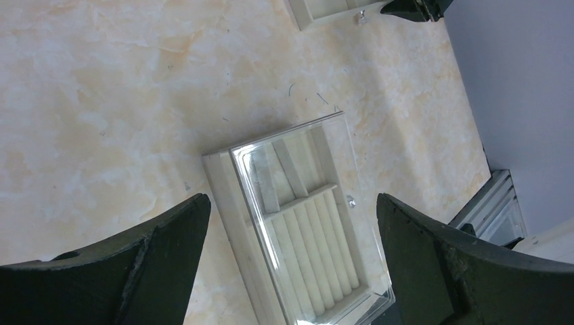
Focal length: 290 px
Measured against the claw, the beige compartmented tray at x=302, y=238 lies right.
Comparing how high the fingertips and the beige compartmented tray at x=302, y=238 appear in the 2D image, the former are higher.
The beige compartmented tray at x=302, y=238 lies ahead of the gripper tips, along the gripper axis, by 3 inches.
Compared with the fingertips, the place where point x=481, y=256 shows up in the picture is lower.
